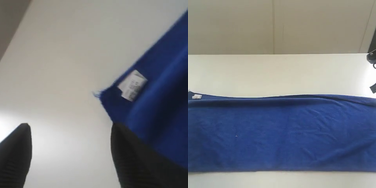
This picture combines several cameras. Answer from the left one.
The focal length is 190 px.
In this image, the depth of the towel at pixel 163,106 is roughly 169 mm.
In this image, the depth of the white tag at pixel 132,90 is roughly 195 mm.
Measured along its longest side, the white tag at pixel 132,90 is about 30 mm.
